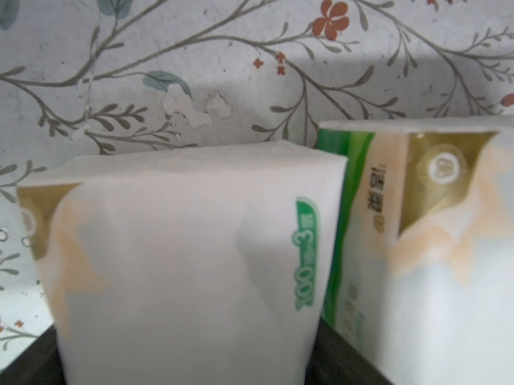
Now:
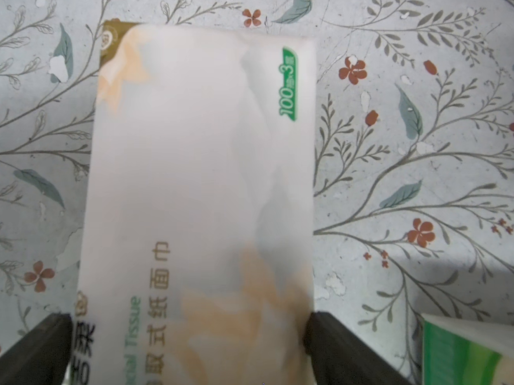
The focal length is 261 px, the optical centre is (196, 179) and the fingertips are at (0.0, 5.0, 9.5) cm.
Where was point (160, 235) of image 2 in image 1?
out of view
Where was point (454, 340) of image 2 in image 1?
[339, 135]
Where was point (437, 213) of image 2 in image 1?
out of view
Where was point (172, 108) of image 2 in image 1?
out of view
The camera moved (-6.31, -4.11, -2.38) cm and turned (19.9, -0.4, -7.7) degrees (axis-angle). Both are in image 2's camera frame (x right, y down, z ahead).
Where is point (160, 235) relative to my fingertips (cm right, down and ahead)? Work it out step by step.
Same point in image 1: out of view, so can't triangulate
Depth: about 8.8 cm
Right of the camera = (x - centre x) * depth / focal length = (160 - 196) * 8.8 / 261 = -1.2 cm
Down from the camera = (y - centre y) * depth / focal length = (235 - 179) * 8.8 / 261 = 1.9 cm
From the fingertips = (right, down, depth) - fingertips = (-1.2, 1.9, 8.8) - (0.0, 5.0, 9.5) = (-1.2, -3.1, -0.7) cm
If I closed now, would that point be between the fingertips? no
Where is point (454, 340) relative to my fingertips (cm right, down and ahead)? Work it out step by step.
Same point in image 1: (339, 135)
Lens distortion: small
Without the rotation = (339, 135) rotated by (-19.9, 0.4, 7.7) degrees = (342, 247)
Disparity in x = 342 - 454 = -112 px
Pixels from centre = 342 - 196 = 146 px
Depth = (focal length * move right - pixels from centre * move ahead) / disparity = (261 * (-6.31) - 146 * (-2.38)) / (-112) = (-1646.91 - (-347.48)) / (-112) = -1299.43 / (-112) = 11.6 cm
Right of the camera: about 11.6 cm
Down from the camera: about 6.7 cm
From the fingertips = (right, down, depth) - fingertips = (11.6, 6.7, 11.6) - (0.0, 5.0, 9.5) = (11.6, 1.7, 2.1) cm
If I closed now, would that point be between the fingertips? no
